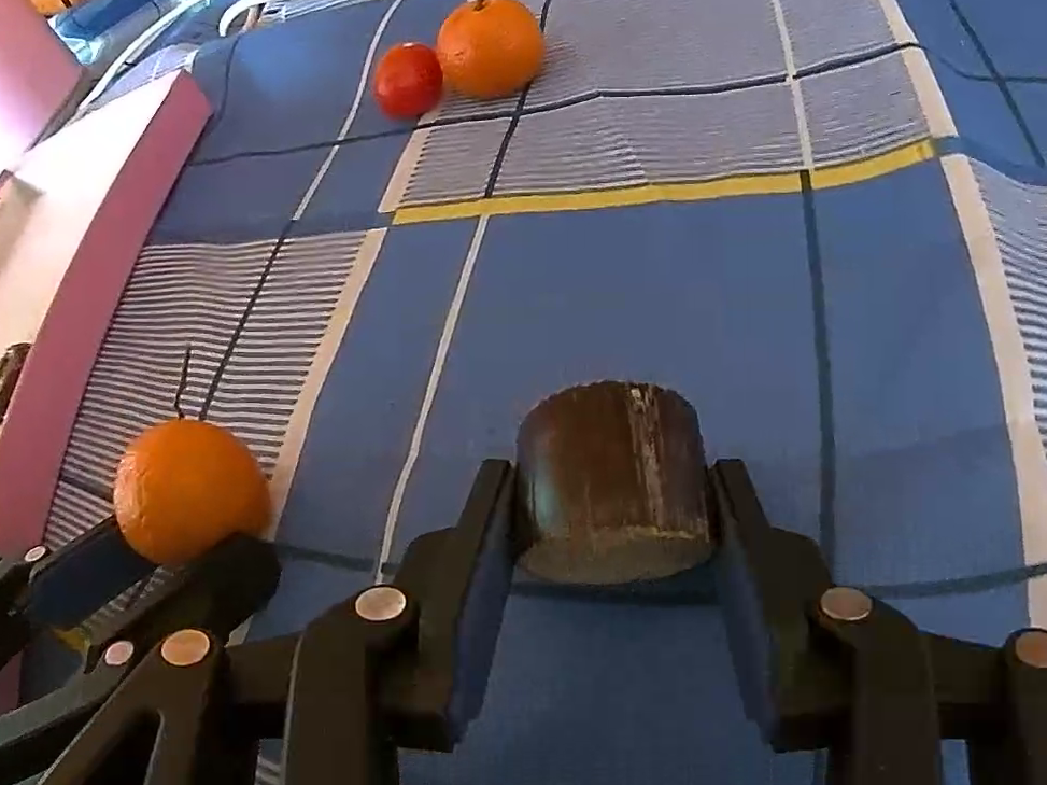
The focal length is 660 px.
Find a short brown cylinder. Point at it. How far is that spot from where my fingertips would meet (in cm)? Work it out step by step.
Where the fingertips would meet: at (617, 482), depth ≈ 12.9 cm
Short brown cylinder: at (610, 460), depth ≈ 10.0 cm
Forward = object depth - fingertip depth = 10.0 - 12.9 = -2.9 cm
Right of the fingertips ≈ -0.1 cm
Down from the fingertips ≈ -1.2 cm
Straight-line distance = √(forward² + right² + down²) = √((-2.9)² + (-0.1)² + (-1.2)²) = 3.1 cm
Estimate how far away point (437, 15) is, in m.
0.266
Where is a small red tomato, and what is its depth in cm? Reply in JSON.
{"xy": [407, 75], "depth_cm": 22.1}
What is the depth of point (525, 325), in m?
0.160
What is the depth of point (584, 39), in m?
0.233
